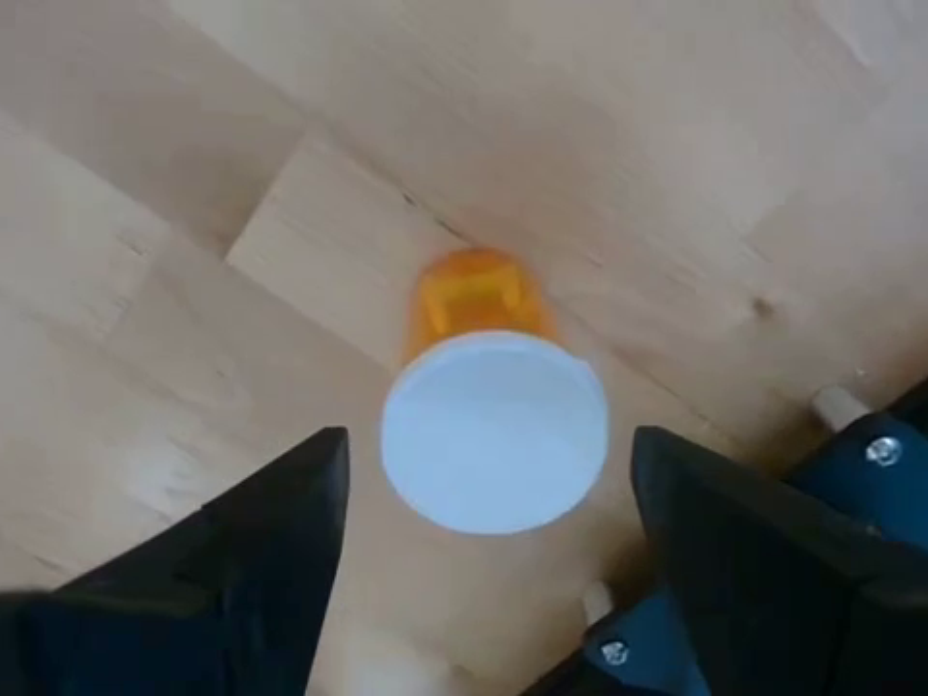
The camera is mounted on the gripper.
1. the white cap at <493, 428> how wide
4.4 cm.
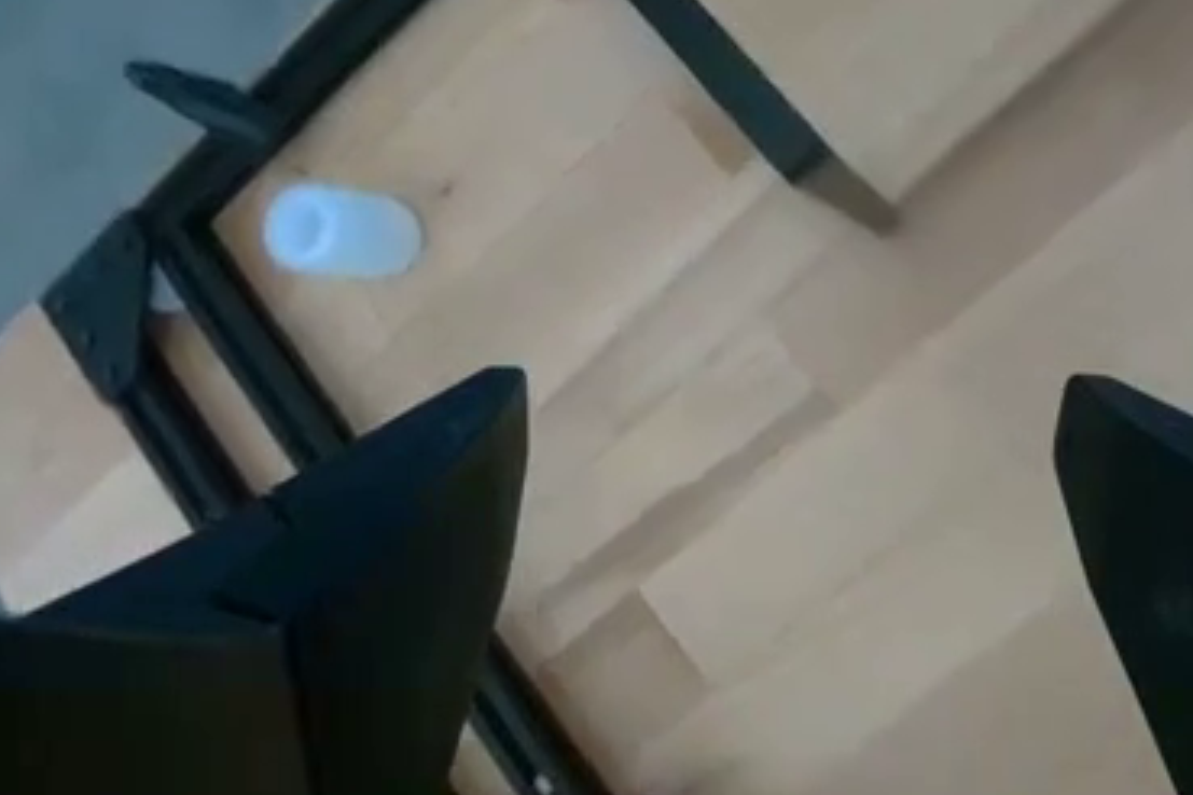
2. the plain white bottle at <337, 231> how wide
3.4 cm.
